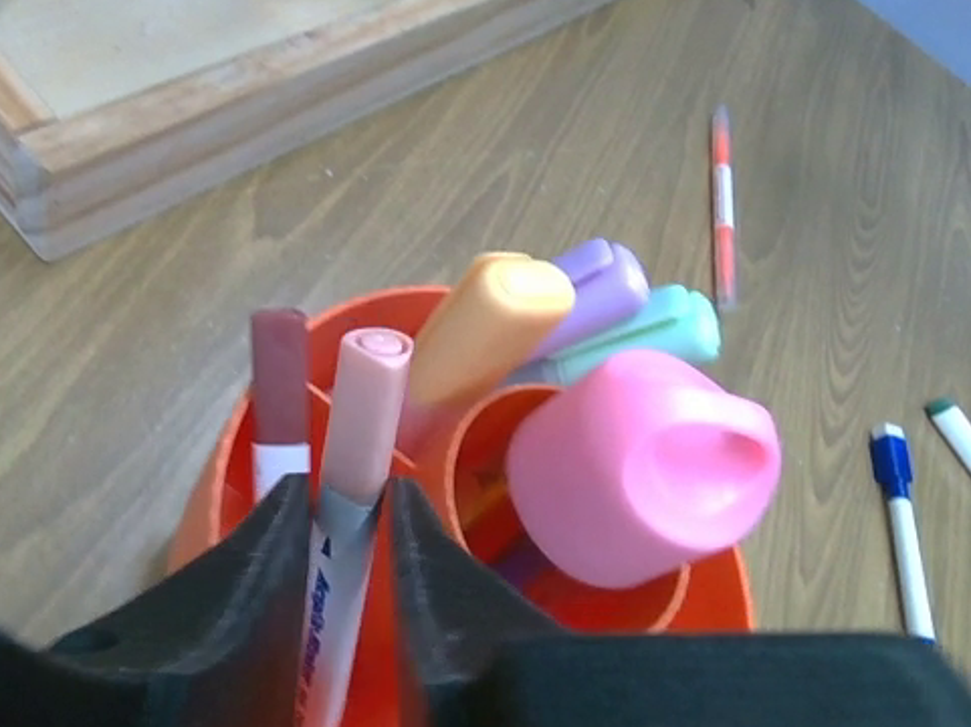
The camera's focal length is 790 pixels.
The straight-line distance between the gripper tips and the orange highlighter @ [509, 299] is 5.0 centimeters.
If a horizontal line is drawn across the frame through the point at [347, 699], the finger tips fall above it.
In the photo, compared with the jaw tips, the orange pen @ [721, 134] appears higher.
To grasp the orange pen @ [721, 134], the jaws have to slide right.
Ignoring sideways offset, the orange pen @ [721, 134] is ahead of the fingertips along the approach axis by 33.7 centimeters.
